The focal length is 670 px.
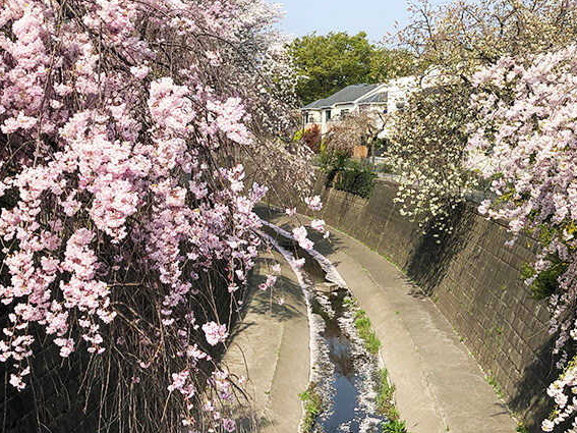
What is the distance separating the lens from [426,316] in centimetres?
2110

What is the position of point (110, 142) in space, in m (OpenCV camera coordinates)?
(-1.21, -0.52, 4.73)

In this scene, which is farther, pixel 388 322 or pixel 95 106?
pixel 388 322

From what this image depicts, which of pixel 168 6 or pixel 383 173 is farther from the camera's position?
pixel 383 173

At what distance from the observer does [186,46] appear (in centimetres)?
553

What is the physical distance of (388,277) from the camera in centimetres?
2651

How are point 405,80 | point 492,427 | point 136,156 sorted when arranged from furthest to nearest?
point 405,80 > point 492,427 > point 136,156

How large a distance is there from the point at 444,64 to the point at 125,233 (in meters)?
18.3

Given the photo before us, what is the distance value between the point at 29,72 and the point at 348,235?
32751 millimetres

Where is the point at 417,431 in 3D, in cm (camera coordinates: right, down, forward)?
(275, 451, 1436)

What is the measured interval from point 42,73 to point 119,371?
226 centimetres

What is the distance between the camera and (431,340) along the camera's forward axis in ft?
61.6

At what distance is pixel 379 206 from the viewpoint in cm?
3351

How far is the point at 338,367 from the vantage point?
1975 cm

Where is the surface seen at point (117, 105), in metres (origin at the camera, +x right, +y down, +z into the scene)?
(-1.19, -0.79, 4.83)

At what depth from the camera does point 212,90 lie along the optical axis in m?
5.74

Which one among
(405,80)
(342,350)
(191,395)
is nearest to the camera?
(191,395)

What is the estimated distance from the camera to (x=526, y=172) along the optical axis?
7.93m

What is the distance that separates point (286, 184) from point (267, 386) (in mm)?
9592

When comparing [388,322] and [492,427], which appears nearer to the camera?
[492,427]

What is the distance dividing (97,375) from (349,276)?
770 inches

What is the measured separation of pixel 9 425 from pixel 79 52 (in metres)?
4.47

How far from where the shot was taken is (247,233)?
5.67 meters
